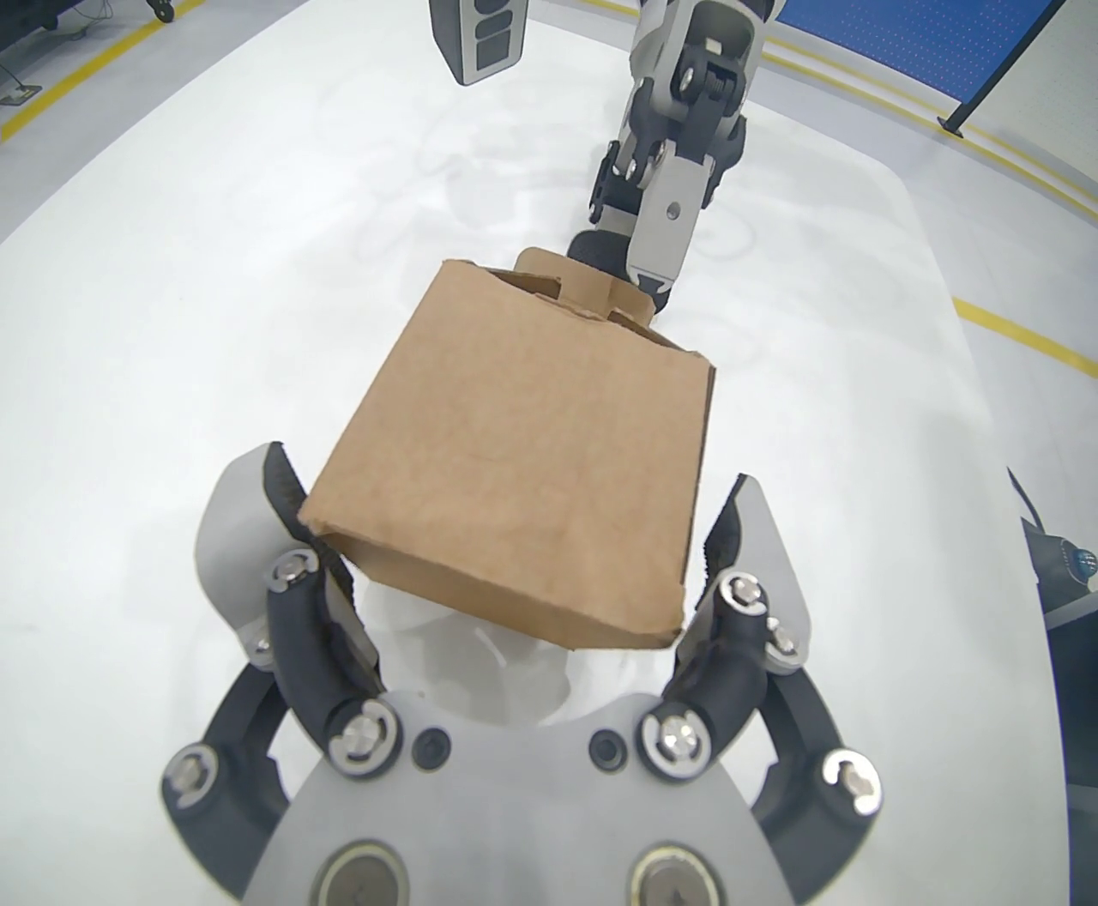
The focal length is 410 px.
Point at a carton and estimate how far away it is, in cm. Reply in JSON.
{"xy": [523, 464], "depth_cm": 9.3}
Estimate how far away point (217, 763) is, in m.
0.061
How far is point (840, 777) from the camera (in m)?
0.061
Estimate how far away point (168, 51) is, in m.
1.302
